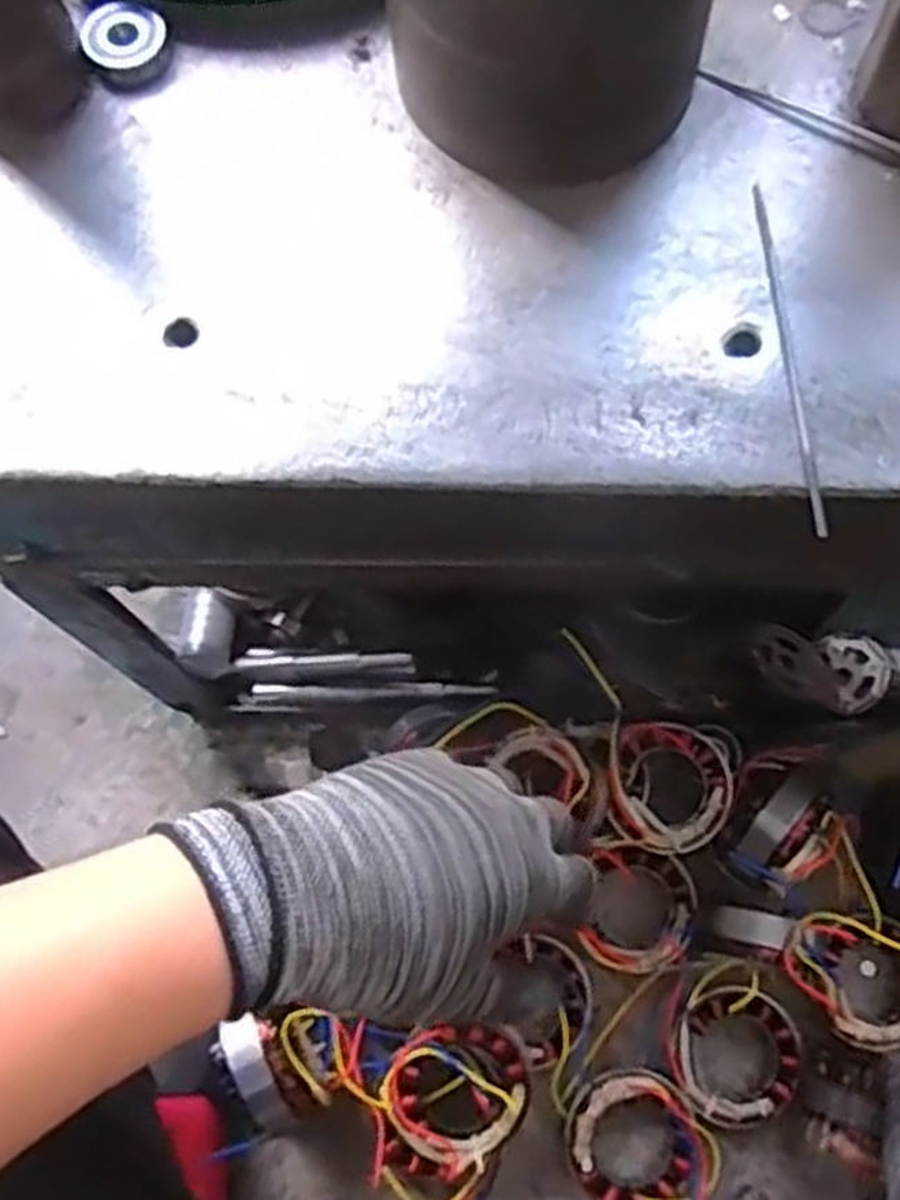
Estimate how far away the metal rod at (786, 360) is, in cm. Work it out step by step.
Endpoints: (755, 182), (824, 540)
Actual span ~ 14.7 cm
Apparent span = sqrt((824 - 755)**2 + (540 - 182)**2) = 365 px
Focal length ~ 1070 px
Distance from the camera = focal length * actual span / apparent span = 1070 * 14.7 / 365 = 43.1 cm
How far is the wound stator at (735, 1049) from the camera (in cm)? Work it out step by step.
Endpoints: (723, 972), (723, 1129)
Actual span ~ 10.9 cm
Apparent span = 1129 - 972 = 157 px
Distance from the camera = focal length * actual span / apparent span = 1070 * 10.9 / 157 = 74.3 cm
